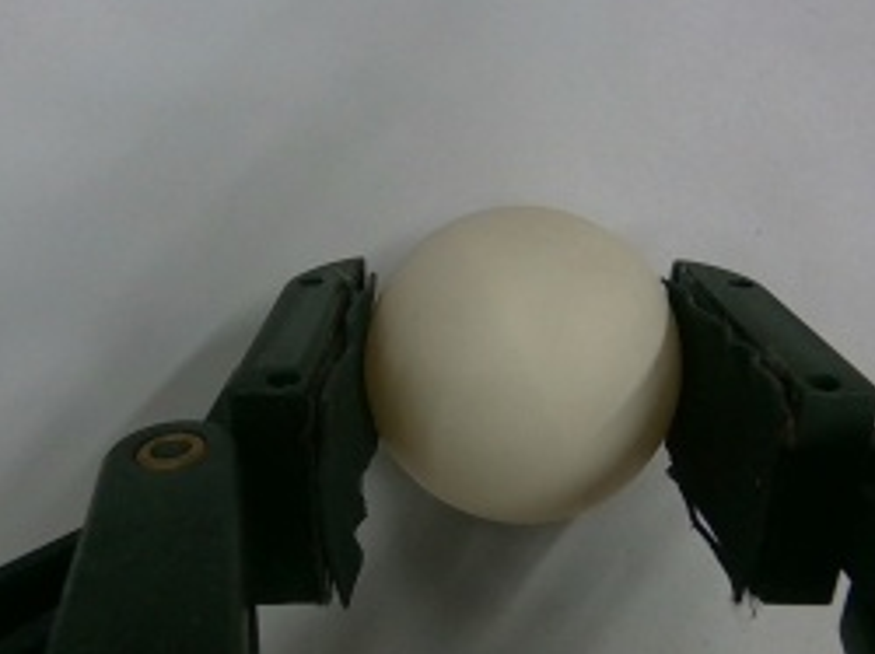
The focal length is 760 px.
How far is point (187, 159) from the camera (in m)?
0.124
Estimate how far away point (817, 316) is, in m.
0.126
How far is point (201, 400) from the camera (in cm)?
11.6
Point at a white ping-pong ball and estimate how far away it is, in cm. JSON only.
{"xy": [523, 340], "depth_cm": 7.3}
